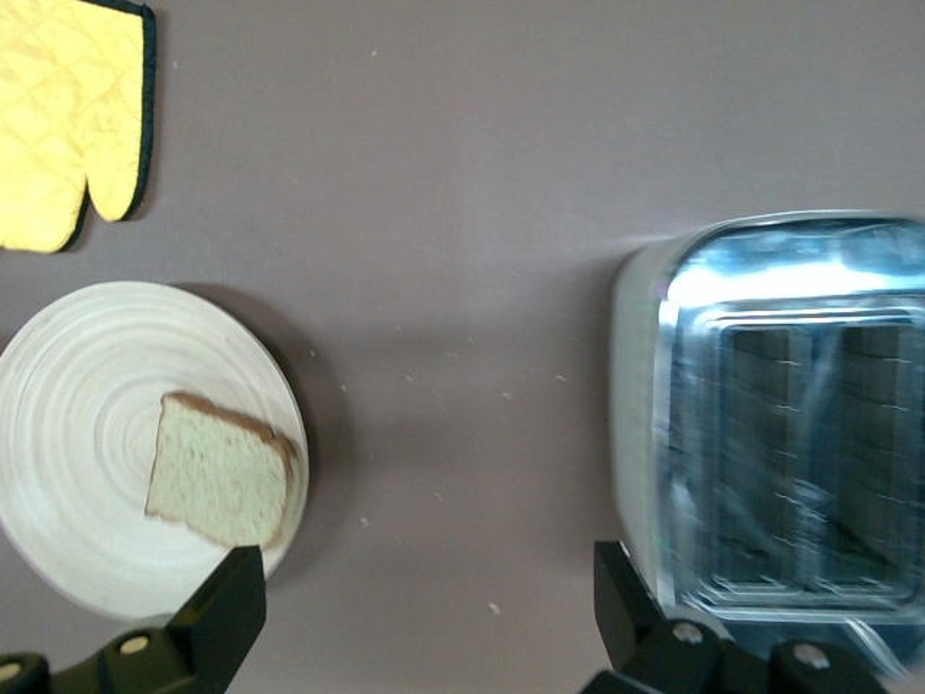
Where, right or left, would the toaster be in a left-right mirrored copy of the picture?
Left.
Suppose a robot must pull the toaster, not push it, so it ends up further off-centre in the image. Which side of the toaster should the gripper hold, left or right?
Right.
